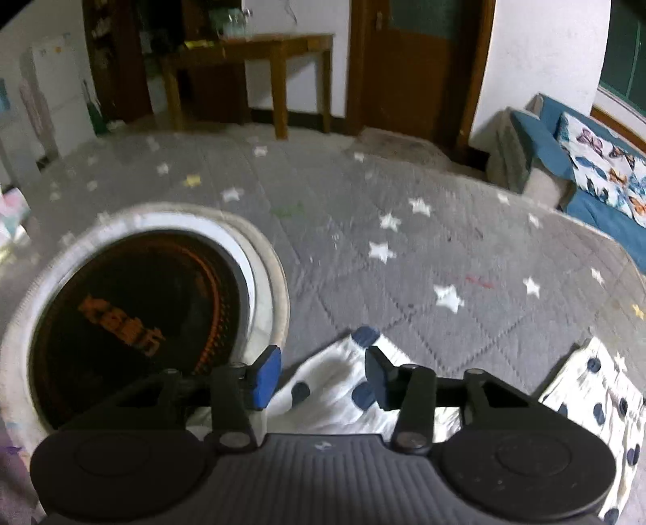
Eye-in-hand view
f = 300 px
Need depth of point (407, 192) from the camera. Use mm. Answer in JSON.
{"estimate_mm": 330}
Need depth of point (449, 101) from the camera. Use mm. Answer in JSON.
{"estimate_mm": 1686}
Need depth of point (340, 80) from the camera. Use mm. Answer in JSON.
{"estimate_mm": 1708}
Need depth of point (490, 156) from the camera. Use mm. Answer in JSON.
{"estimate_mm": 1556}
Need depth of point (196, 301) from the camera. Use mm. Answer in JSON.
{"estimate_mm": 230}
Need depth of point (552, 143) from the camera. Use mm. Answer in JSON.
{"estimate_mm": 922}
